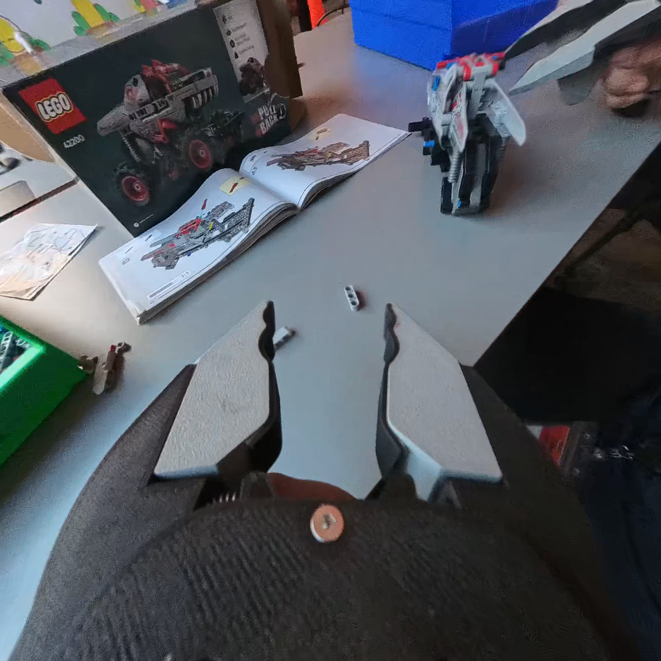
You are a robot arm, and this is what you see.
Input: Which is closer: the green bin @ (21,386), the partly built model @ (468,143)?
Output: The green bin.
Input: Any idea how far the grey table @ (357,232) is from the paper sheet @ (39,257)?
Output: Around 380 mm.
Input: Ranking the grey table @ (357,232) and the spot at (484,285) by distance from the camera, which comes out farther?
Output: The grey table @ (357,232).
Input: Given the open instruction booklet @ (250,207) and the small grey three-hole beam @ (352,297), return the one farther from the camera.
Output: The open instruction booklet.
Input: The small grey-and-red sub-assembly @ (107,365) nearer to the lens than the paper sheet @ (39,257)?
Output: Yes.
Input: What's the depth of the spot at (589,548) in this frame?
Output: Around 50 mm.
